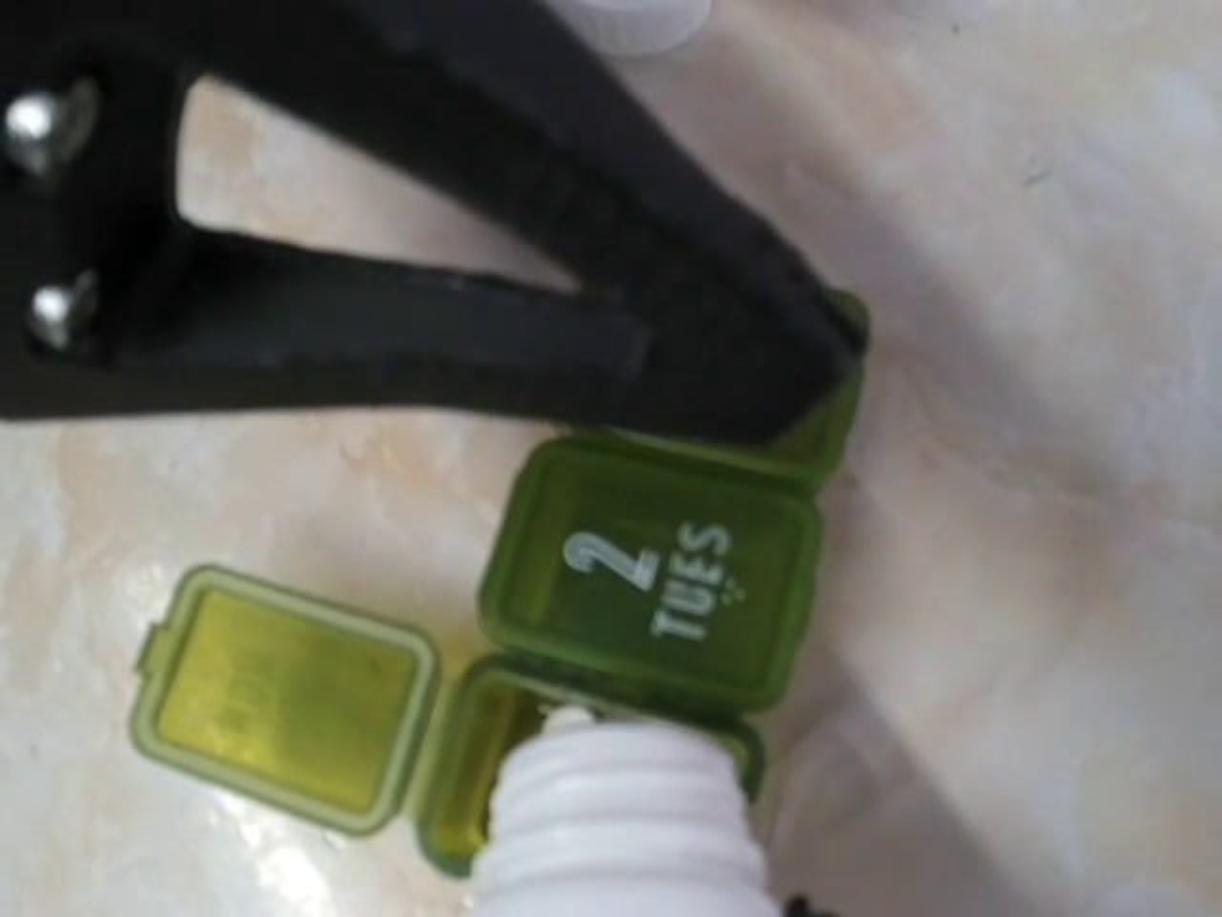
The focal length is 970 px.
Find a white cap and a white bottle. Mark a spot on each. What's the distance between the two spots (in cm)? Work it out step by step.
White cap: at (617, 27), depth ≈ 18.1 cm
White bottle: at (617, 816), depth ≈ 8.8 cm
Offset in the image plane ≈ 11.8 cm
Depth offset = 18.1 - 8.8 = 9.3 cm
Total distance = sqrt(offset in the image plane^2 + depth offset^2) = sqrt(11.8^2 + 9.3^2) = 15.0 cm
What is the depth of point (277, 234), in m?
0.175
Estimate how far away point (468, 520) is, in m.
0.152
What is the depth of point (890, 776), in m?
0.131
